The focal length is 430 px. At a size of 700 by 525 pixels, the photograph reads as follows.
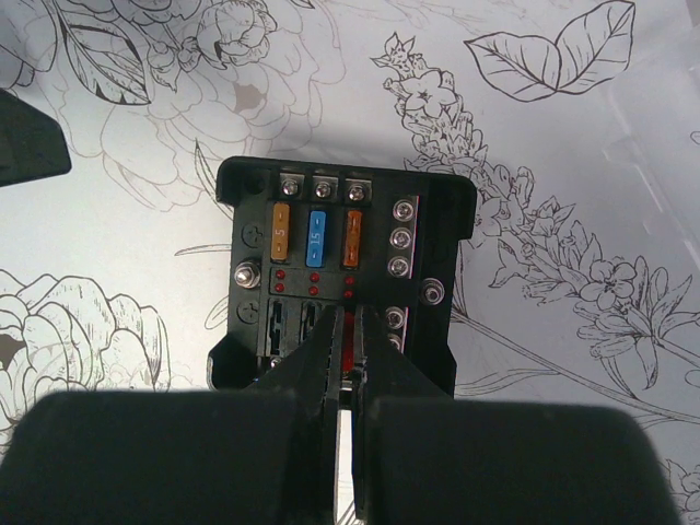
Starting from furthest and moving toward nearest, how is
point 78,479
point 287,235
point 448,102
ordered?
point 448,102, point 287,235, point 78,479

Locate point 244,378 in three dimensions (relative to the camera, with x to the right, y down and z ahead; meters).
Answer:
(-0.040, 0.042, 0.158)

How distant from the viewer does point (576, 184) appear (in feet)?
0.57

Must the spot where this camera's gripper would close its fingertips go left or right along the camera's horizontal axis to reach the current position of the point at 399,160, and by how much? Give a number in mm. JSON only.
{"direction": "right", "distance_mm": 25}

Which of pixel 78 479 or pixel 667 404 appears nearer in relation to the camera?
pixel 78 479

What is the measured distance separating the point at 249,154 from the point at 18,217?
105 millimetres

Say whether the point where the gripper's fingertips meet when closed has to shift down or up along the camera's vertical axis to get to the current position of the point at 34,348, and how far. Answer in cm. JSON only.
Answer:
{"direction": "down", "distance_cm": 1.9}

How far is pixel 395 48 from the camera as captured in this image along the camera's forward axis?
17.0 centimetres

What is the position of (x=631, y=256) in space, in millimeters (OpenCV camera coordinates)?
(115, -4, 176)

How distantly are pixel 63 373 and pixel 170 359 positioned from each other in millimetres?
50

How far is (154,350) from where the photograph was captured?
187 mm

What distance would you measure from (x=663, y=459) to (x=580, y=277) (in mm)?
89

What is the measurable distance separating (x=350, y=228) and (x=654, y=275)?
13.0cm

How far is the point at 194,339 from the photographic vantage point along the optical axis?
0.610 ft

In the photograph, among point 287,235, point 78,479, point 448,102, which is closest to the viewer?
point 78,479

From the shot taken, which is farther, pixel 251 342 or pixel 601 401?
pixel 601 401

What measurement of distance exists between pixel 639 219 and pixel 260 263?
0.500ft

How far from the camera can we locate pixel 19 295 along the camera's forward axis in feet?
0.61

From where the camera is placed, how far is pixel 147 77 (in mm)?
175

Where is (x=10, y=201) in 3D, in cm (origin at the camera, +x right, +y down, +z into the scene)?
(-14.7, -2.7, 18.2)

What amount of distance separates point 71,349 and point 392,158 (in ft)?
0.53

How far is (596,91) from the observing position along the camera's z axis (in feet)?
0.56

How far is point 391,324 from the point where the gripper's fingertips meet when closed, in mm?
20

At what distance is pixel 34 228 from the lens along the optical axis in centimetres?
18.3

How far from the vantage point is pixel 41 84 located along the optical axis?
0.18 m

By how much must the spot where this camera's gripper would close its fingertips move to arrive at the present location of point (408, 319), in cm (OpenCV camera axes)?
(2.5, 0.2, 0.5)
